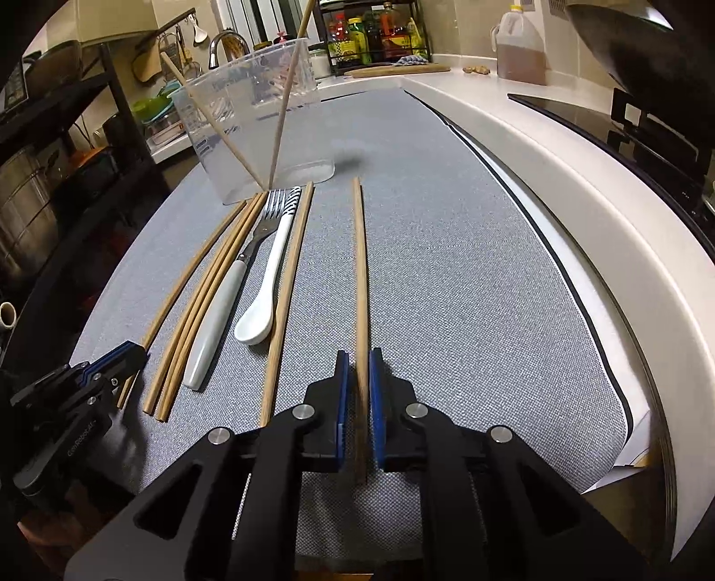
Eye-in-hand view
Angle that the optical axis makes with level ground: 49°
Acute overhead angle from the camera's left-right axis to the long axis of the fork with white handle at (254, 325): 89°
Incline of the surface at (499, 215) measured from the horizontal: 0°
